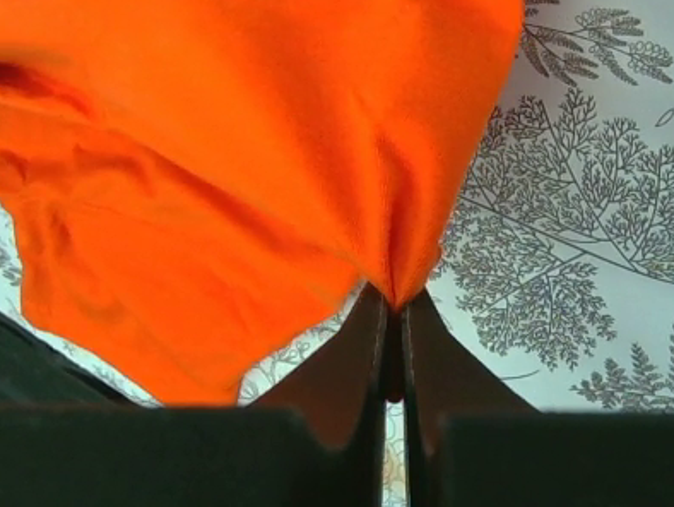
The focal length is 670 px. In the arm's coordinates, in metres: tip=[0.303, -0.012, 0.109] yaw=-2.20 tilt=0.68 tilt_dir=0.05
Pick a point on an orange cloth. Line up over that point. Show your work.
Orange cloth: at (199, 24)
Spot straight below the gripper: (529, 168)
Gap right in the image ~ -0.093 m
Gap up in the image ~ 0.048 m
Image right, in the arm's axes = (cos(yaw), sin(yaw)) = (cos(-2.20), sin(-2.20)) = (-0.589, -0.808)
Image up, in the arm's axes = (-sin(yaw), cos(yaw)) = (0.808, -0.589)
Move = gap right * image right + gap up * image up = -0.093 * (-0.589, -0.808) + 0.048 * (0.808, -0.589) = (0.094, 0.047) m
New position = tip + move = (0.303, -0.012) + (0.094, 0.047) = (0.397, 0.035) m
Distance to move = sqrt(0.094**2 + 0.047**2) = 0.105 m
Lined up already (within 0.02 m)? 0.105 >= 0.02, so no
